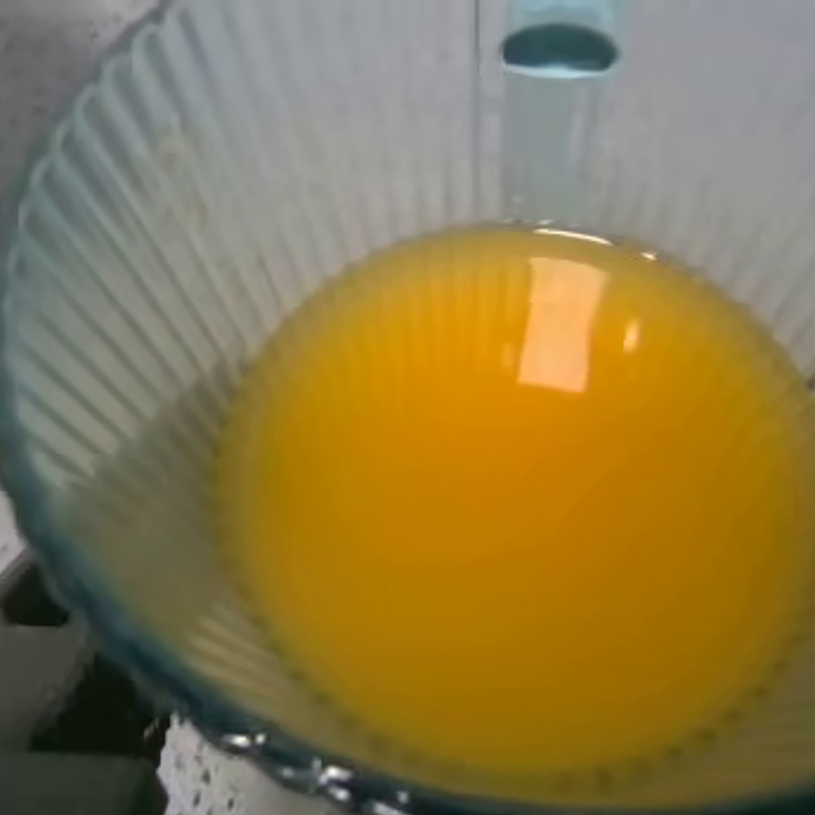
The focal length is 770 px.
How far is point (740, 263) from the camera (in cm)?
13.5
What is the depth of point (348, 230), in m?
0.132
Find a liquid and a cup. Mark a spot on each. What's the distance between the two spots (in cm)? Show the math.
Liquid: pixel (532, 497), depth ≈ 11.6 cm
Cup: pixel (568, 402), depth ≈ 12.4 cm
Difference across the image ≈ 1.6 cm
Depth difference = 12.4 - 11.6 = 0.8 cm
Distance = √(difference across the image² + depth difference²) = √(1.6² + 0.8²) = 1.8 cm
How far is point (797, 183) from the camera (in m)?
0.126
